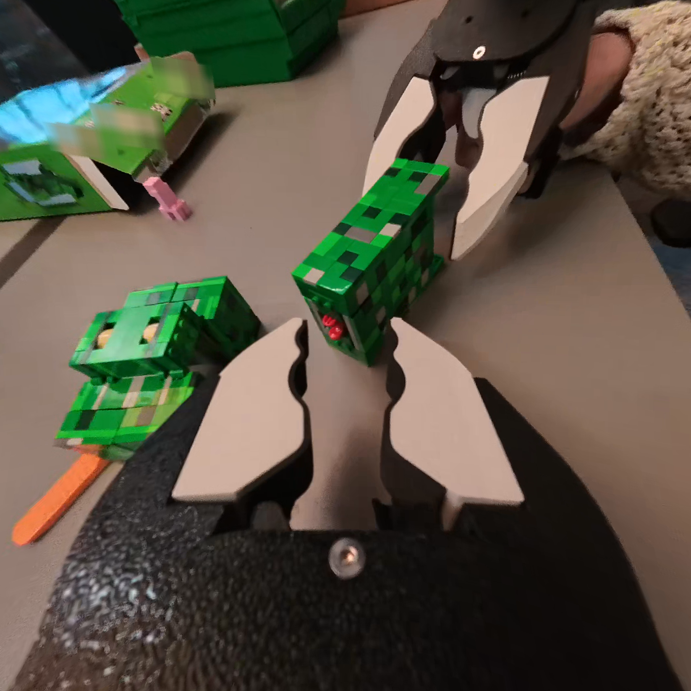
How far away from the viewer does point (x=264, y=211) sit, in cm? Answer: The estimated depth of point (x=264, y=211) from the camera is 29.9 cm.
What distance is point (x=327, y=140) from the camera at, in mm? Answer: The range from the camera to point (x=327, y=140) is 350 mm.
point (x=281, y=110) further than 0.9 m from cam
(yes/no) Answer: no
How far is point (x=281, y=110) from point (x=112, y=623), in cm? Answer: The real-world distance between point (x=281, y=110) and point (x=112, y=623) is approximately 52.9 cm.
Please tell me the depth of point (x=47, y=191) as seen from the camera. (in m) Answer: Point (x=47, y=191) appears at a camera distance of 0.349 m.
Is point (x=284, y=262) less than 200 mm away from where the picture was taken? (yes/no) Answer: no
